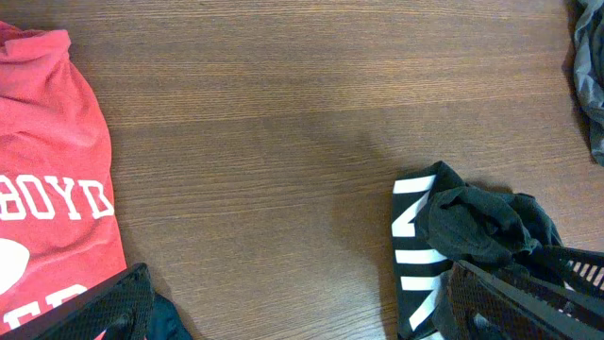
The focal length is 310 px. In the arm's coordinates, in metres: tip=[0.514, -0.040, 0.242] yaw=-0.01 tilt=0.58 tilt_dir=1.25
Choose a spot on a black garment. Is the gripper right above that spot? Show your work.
Black garment: at (166, 327)
Going straight down, the gripper lands at: (255, 222)
Offset right in the image ≈ -0.086 m
Offset up in the image ≈ -0.104 m
Image right, in the arm's axes = (cos(yaw), sin(yaw)) = (cos(-0.01), sin(-0.01)) = (1.000, -0.010)
Image up, in the arm's axes = (-sin(yaw), cos(yaw)) = (0.010, 1.000)
Move = offset right * image right + offset up * image up = -0.086 * (1.000, -0.010) + (-0.104) * (0.010, 1.000) = (-0.087, -0.103) m
New position = tip + move = (0.514, -0.040) + (-0.087, -0.103) = (0.427, -0.143) m
Distance to move = sqrt((-0.087)^2 + (-0.103)^2) = 0.135 m
Lined up (within 0.02 m)? 0.135 >= 0.02, so no
